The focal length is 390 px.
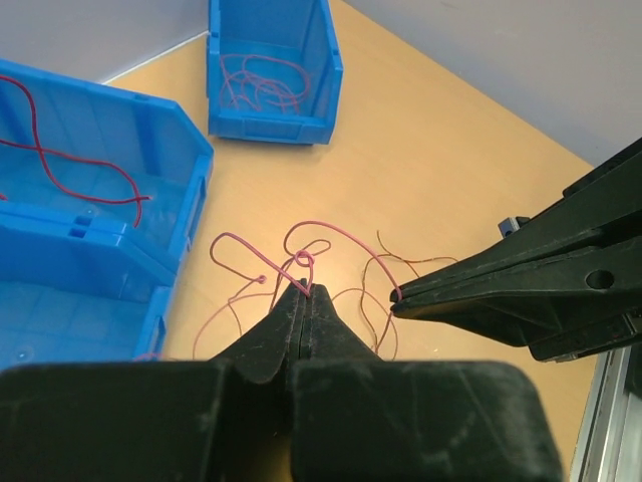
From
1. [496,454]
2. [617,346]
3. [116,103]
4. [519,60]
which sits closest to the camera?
[496,454]

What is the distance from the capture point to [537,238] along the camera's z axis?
0.160 meters

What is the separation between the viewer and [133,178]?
0.440 m

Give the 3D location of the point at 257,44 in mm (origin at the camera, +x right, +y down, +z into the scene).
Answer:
(-102, -311, 601)

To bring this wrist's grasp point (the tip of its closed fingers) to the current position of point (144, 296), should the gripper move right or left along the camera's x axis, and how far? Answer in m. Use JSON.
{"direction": "left", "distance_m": 0.161}

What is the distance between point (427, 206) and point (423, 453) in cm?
52.8

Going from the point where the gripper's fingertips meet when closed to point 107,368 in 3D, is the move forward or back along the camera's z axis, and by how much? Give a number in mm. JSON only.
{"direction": "back", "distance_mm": 115}

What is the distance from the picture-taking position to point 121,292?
36.0 cm

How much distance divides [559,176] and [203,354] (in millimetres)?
607

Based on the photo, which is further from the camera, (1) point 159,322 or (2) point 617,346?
(1) point 159,322

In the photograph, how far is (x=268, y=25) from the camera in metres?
0.585

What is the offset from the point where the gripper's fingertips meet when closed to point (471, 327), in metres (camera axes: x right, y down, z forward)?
(0.077, 0.023, 0.039)

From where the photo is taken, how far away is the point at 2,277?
0.350 meters

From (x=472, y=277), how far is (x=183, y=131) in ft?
1.071

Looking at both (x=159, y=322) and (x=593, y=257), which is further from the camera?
(x=159, y=322)

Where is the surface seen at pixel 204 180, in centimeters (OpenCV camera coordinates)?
(-12.5, -6.9, 40.8)

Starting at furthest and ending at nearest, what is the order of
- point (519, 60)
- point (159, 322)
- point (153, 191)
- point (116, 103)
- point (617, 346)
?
point (519, 60) > point (153, 191) > point (116, 103) > point (159, 322) > point (617, 346)

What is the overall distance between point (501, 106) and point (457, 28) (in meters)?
0.156

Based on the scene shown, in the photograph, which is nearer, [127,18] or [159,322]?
[159,322]

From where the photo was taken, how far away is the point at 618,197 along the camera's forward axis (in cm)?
14.9

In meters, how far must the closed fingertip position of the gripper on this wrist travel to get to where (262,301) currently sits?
0.273

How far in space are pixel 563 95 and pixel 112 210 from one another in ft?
2.322

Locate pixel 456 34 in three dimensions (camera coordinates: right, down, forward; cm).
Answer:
(23.5, -37.3, 68.6)

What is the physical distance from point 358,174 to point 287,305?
0.436 m

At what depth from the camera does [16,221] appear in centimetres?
27.9

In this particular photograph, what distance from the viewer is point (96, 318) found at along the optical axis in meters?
0.362

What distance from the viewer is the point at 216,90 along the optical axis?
1.432ft
